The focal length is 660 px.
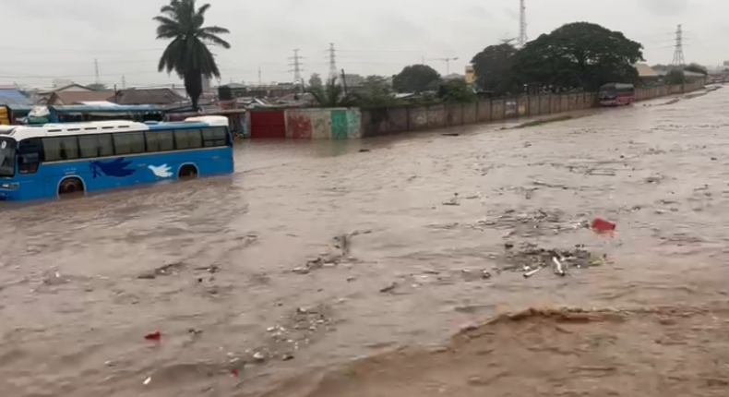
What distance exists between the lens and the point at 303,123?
1635 inches

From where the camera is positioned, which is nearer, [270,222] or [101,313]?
[101,313]

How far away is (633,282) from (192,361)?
5.76 metres

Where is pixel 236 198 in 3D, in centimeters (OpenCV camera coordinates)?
(-354, 1, 1830)

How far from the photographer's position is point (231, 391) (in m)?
6.13

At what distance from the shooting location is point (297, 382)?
630 cm

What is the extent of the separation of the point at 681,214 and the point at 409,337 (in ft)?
28.5

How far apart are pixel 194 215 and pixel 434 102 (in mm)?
34445

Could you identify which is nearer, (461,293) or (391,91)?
(461,293)

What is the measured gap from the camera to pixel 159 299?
29.6 feet

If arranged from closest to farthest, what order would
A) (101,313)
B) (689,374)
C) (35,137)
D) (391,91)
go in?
(689,374)
(101,313)
(35,137)
(391,91)

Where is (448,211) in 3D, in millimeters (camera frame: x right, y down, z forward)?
(1894, 300, 14812)

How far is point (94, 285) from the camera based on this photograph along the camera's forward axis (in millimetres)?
9898

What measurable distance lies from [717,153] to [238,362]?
22.6 metres

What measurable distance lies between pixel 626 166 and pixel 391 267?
14205 millimetres

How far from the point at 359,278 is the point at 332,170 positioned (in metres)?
15.0

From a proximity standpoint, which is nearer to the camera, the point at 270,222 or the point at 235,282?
the point at 235,282

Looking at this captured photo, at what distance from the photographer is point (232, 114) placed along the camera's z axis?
43.9 m

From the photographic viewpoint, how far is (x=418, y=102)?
48.4 meters

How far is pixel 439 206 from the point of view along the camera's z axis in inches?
615

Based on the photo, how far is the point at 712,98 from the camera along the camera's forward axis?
79.1 metres

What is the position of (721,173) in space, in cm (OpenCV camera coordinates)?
(1033, -74, 1912)

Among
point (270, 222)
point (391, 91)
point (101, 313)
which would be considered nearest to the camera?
point (101, 313)
